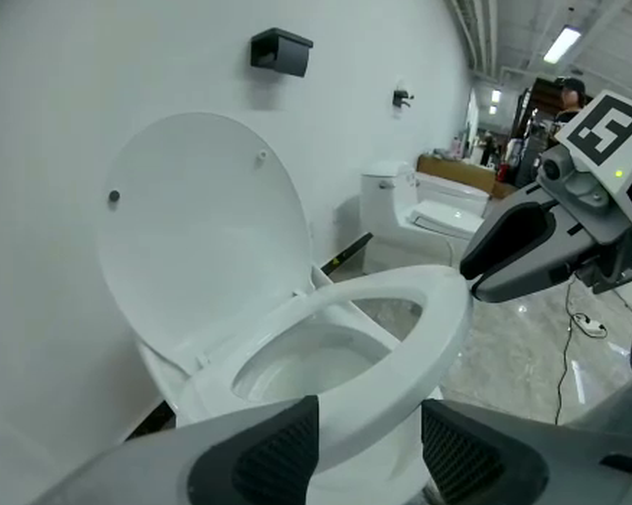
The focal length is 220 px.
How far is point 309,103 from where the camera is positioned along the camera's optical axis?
0.859m

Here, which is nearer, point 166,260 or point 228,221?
point 166,260

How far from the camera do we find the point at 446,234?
911 millimetres

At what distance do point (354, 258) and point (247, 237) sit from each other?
3.835ft

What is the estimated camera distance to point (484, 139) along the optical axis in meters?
4.121

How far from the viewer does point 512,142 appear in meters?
3.374

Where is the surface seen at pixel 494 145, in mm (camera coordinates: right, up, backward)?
(3971, 2786, -3965)

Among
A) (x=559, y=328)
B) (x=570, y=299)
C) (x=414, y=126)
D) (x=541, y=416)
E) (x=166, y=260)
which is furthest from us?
(x=414, y=126)

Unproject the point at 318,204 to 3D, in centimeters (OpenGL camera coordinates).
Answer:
(0.7, 24.1, -111.2)

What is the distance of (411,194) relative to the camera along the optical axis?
3.822 feet

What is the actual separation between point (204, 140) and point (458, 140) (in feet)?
8.747

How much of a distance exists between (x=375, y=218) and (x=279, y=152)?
575 mm

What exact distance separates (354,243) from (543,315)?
4.496ft

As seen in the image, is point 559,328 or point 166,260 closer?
point 166,260

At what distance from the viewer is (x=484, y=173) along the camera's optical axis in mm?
1739

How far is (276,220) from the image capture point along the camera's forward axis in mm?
465

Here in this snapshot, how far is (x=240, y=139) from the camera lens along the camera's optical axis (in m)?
0.392
